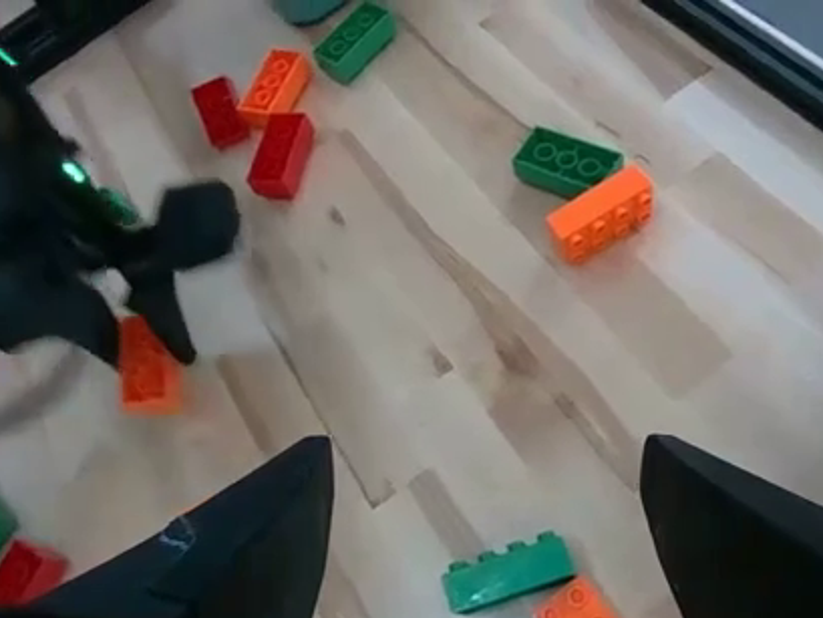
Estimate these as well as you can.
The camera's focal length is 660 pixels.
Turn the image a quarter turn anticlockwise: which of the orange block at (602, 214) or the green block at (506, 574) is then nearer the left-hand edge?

the orange block

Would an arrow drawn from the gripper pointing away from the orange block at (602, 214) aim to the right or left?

left

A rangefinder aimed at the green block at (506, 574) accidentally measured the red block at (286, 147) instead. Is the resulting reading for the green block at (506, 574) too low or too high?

too high

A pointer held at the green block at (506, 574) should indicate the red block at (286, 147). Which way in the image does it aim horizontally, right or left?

left

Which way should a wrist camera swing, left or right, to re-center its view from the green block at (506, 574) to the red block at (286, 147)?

left

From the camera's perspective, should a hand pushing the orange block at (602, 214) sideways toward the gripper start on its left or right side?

right

